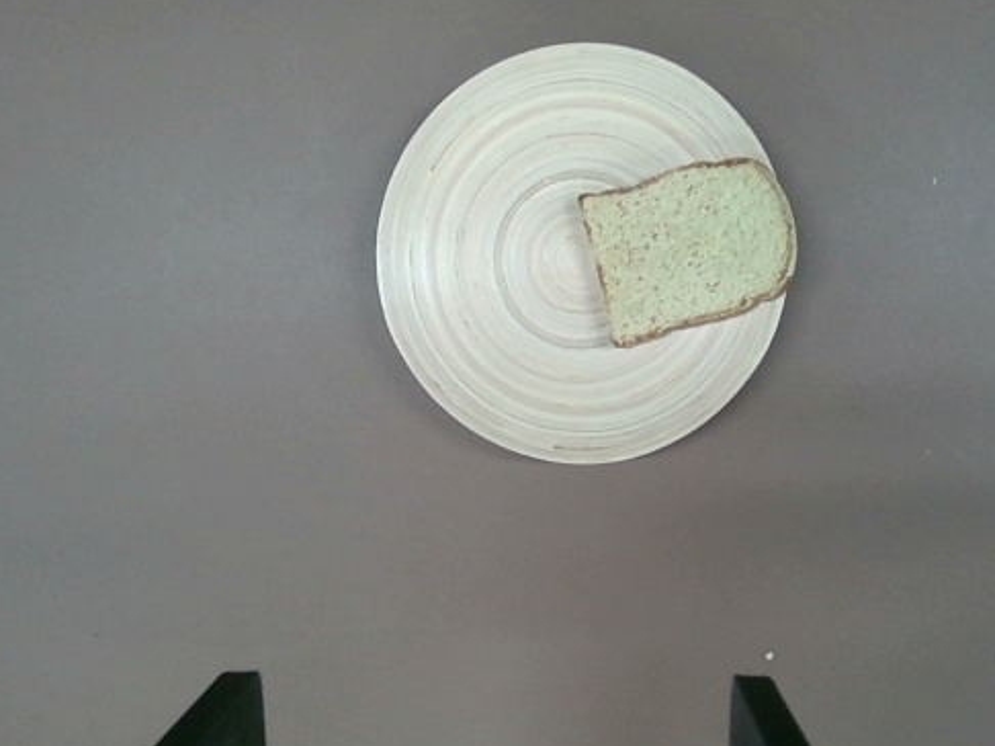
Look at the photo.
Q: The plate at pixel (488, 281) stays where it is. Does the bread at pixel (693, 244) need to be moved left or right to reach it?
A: left
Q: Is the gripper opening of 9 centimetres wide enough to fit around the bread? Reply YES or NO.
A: NO
